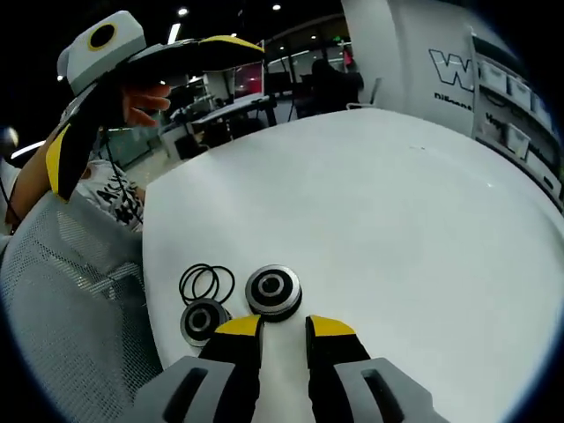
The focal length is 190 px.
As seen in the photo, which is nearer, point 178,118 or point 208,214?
point 208,214

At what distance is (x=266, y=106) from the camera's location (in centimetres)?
61.3

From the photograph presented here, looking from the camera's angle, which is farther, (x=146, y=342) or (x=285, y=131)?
(x=285, y=131)

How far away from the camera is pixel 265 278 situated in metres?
0.136

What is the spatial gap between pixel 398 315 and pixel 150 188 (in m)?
0.565

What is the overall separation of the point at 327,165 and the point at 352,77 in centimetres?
220.7

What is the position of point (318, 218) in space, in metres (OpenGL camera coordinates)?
(0.038, 0.006, -0.207)

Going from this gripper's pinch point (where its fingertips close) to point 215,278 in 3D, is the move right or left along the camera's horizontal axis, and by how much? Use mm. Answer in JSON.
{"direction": "left", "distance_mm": 70}

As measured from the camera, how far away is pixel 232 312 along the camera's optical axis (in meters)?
0.138

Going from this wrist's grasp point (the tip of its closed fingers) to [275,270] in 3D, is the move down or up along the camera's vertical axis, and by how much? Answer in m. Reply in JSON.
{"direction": "up", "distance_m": 0.026}

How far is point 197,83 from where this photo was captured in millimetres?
3426

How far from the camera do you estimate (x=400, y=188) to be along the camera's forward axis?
0.231m

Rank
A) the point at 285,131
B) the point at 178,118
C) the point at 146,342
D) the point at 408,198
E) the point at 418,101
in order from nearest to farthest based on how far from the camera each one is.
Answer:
the point at 146,342 < the point at 408,198 < the point at 285,131 < the point at 418,101 < the point at 178,118

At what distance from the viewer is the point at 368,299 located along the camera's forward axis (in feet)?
0.423

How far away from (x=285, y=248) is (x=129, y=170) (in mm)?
5656

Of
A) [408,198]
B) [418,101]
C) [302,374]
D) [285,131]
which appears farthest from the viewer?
[418,101]

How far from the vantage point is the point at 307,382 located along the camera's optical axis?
0.296ft

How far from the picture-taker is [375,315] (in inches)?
4.62

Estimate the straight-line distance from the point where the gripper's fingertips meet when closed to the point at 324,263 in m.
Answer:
0.056

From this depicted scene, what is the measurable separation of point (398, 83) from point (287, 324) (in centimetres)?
239.9

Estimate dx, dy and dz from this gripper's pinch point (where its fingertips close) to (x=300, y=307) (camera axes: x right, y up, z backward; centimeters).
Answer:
(0.9, -0.3, -0.9)

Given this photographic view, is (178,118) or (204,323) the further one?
(178,118)

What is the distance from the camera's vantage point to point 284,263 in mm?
169

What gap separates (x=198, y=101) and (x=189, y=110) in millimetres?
249

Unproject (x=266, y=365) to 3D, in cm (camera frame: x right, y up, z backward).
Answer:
(-1.3, -9.9, -10.3)

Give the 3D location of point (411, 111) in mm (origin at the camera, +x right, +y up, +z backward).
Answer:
(1371, 1223, -1394)

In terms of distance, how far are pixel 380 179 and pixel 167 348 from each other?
337 millimetres
